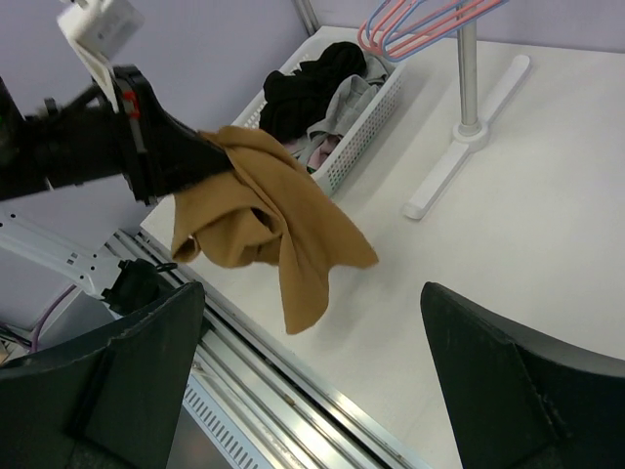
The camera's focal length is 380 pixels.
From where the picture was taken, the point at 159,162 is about 12.8in away.
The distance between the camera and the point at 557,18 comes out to 25.4in.
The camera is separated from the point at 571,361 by 2.8in.
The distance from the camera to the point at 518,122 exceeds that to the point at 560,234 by 4.6in.
